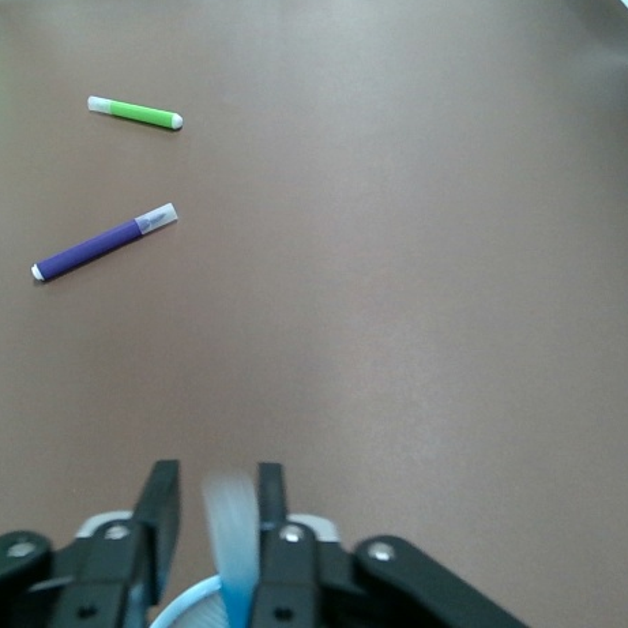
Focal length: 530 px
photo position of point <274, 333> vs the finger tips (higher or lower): higher
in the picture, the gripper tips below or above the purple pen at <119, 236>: below
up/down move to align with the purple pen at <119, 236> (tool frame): 8 centimeters up
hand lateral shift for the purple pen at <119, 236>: 10 centimeters left
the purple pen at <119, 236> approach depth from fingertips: 30 centimeters
